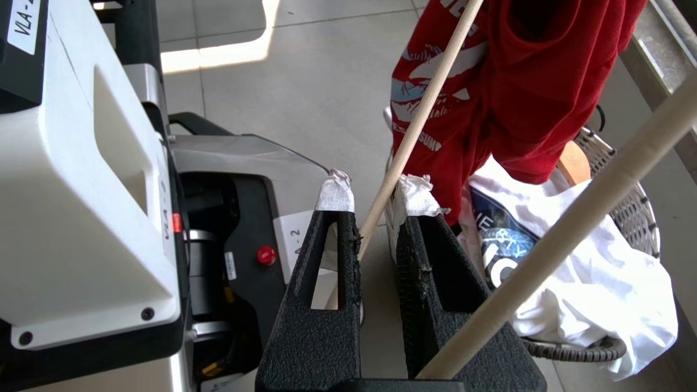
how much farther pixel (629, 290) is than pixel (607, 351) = 3 in
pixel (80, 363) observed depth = 13 in
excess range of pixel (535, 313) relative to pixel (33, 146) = 12 in
